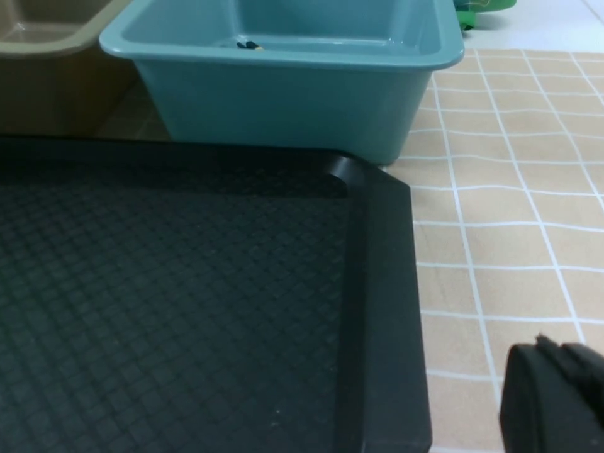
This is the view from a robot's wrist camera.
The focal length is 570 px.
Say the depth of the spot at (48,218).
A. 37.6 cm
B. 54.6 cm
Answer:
A
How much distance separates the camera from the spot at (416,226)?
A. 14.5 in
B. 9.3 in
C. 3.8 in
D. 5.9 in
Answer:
A
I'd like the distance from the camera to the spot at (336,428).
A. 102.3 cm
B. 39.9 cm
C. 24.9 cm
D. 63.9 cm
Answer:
C
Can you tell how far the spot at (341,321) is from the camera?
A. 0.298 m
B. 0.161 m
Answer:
A
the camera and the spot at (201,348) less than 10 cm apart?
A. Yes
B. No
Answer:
B
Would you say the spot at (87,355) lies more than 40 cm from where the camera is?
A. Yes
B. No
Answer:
B
